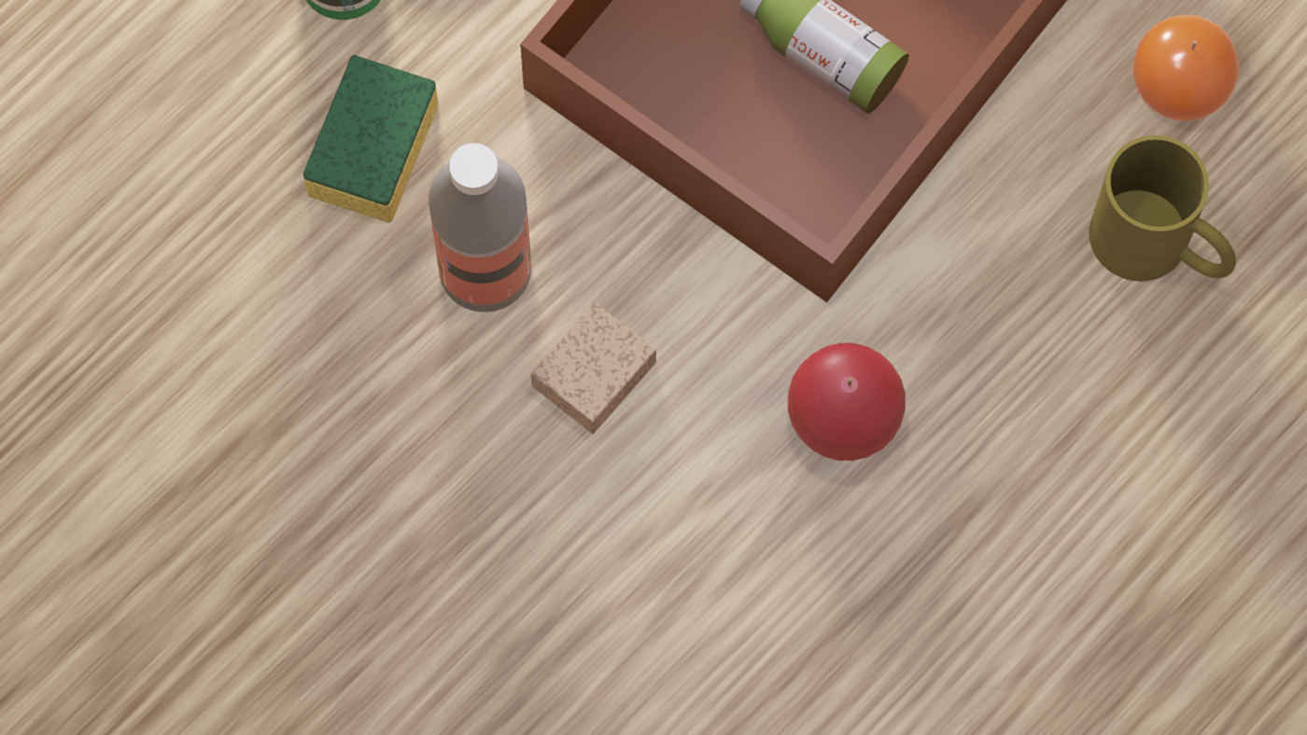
What's the distance from my viewpoint to the mug at 1155,213 in metres? Tell me briefly.
=> It's roughly 2.48 m from the lens.
What distance separates the box at 593,367 from the camera in metres? Tell me briefly.
=> Approximately 2.41 m.
How far do you reckon the sponge at 371,138 is from the box at 593,367 in metres? Tell me briefly.
=> I get 0.22 m.
What is the depth value of the sponge at 371,138 in metres? Tell me briefly.
=> The depth is 2.45 m.
Work out how far the mug at 1155,213 is from point 753,66. Report lengths in metres. Tell me briefly.
=> Just about 0.29 m.
Work out how far point 338,175 is from the camera's viewpoint. Report lengths in metres. Tell me briefly.
=> Its depth is about 2.44 m.
What distance is the bottle at 481,229 from the camera at in metres? Tell me briefly.
=> Estimated at 2.32 m.
